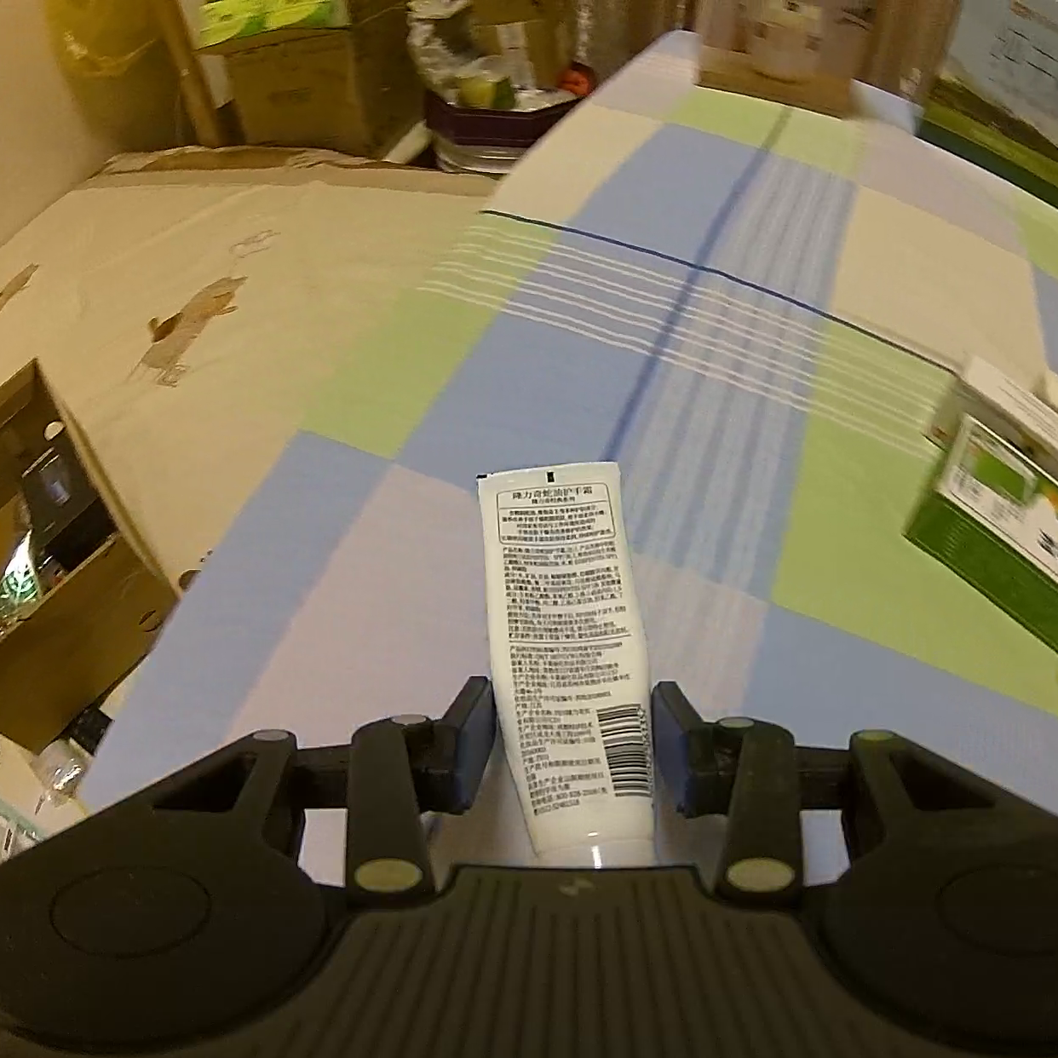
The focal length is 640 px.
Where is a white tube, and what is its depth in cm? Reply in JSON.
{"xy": [566, 632], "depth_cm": 16.8}
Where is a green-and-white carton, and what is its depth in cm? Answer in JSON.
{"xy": [991, 517], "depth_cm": 20.2}
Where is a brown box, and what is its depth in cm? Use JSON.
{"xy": [334, 90], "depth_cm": 77.6}
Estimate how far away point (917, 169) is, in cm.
39.9
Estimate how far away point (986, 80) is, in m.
0.354
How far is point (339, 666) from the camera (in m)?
0.197
